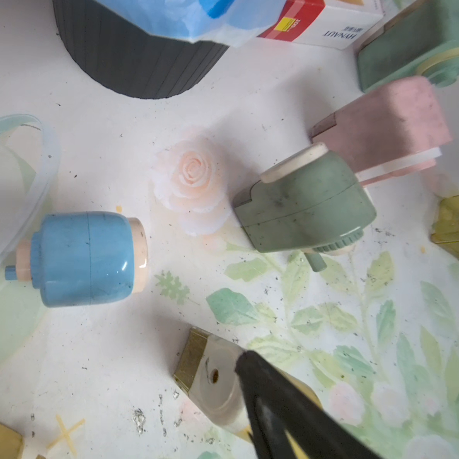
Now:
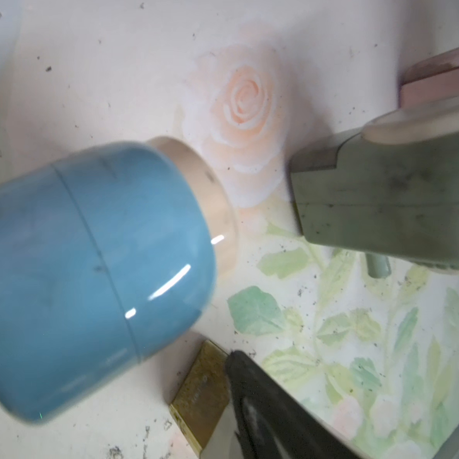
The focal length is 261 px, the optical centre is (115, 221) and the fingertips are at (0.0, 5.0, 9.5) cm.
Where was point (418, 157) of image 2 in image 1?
[280, 187]
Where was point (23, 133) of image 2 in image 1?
[64, 209]
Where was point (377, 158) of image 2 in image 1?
[265, 191]
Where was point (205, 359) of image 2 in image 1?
[192, 338]
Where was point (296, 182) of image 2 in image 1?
[238, 213]
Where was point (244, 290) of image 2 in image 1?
[218, 291]
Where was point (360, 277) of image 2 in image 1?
[320, 277]
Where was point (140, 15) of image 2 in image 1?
[121, 139]
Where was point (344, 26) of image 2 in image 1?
[254, 114]
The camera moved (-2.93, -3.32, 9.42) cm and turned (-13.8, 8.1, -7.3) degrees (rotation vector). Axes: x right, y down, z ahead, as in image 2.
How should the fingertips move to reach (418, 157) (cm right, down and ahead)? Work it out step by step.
Match in image 1: (280, 187)
Lens distortion: small
With the camera's turn undone = (280, 187) rotated by (13.8, -8.1, 7.3) degrees = (246, 144)
Disparity in x = 246 - 418 = -172 px
Pixels from centre = 246 - 115 = 131 px
Depth = (focal length * move right - pixels from centre * move ahead) / disparity = (261 * (-2.93) - 131 * 9.42) / (-172) = (-764.73 - 1234.02) / (-172) = -1998.75 / (-172) = 11.6 cm
Right of the camera = (x - centre x) * depth / focal length = (418 - 115) * 11.6 / 261 = 13.5 cm
Down from the camera = (y - centre y) * depth / focal length = (157 - 221) * 11.6 / 261 = -2.8 cm
From the fingertips = (right, down, depth) - fingertips = (13.5, -2.8, 11.6) - (0.0, 5.0, 9.5) = (13.5, -7.8, 2.1) cm
Is that point where the fingertips would close? no
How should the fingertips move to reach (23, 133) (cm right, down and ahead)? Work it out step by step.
Match in image 1: (64, 209)
Lens distortion: small
With the camera's turn undone = (64, 209) rotated by (13.8, -8.1, 7.3) degrees = (27, 133)
Disparity in x = 27 - 23 = 4 px, too small to triangulate
Estimated depth ~ 12.6 cm
Right of the camera ~ -4.5 cm
Down from the camera ~ -4.0 cm
From the fingertips = (right, down, depth) - fingertips = (-4.5, -4.0, 12.6) - (0.0, 5.0, 9.5) = (-4.5, -9.0, 3.1) cm
Is that point where the fingertips would close? no
